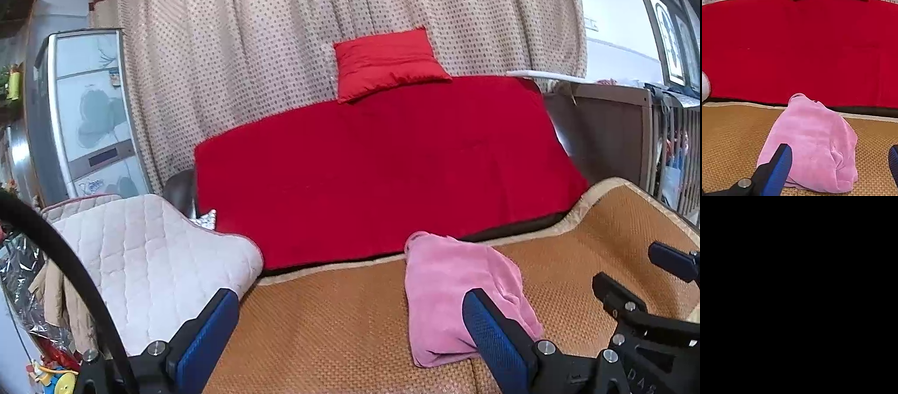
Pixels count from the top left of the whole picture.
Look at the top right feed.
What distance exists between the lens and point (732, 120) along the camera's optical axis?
65.1 centimetres

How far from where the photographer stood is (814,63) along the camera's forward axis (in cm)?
79.4

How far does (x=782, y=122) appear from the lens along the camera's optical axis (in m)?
0.50

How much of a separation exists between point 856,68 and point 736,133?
1.791 ft

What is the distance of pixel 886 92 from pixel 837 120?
1.169 feet

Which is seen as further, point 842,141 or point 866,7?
point 866,7

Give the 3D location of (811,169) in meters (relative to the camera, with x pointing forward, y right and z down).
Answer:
(0.353, 0.020, 0.143)

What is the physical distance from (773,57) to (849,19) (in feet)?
1.29

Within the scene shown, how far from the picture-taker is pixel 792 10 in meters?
0.84

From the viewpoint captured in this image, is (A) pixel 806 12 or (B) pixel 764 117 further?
(A) pixel 806 12

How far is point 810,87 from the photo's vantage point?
2.575 feet

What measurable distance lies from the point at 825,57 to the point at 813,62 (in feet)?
0.19

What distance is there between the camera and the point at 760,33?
853mm

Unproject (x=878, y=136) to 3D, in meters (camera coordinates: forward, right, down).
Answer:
(0.569, 0.261, 0.133)

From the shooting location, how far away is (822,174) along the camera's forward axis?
34.5cm

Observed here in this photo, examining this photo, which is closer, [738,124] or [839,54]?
[738,124]

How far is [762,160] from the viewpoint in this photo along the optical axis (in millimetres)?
393

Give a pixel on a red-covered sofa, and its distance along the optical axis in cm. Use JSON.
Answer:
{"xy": [817, 48], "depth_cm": 79.7}
